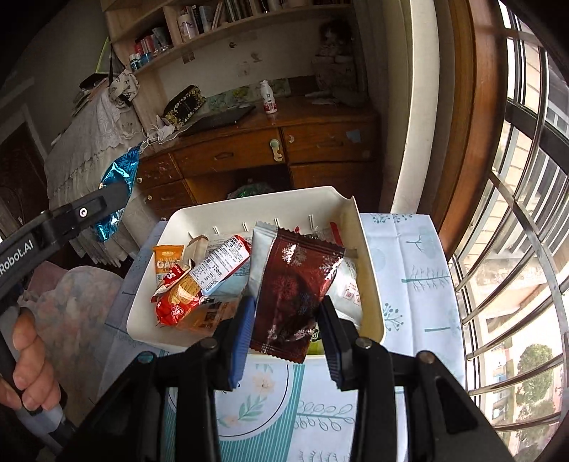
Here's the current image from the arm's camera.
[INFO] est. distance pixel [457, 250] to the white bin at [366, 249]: 23.4 inches.
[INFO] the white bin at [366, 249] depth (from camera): 9.5 inches.
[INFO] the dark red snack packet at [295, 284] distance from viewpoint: 4.6 inches.
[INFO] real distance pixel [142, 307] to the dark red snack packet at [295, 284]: 10.6 inches.
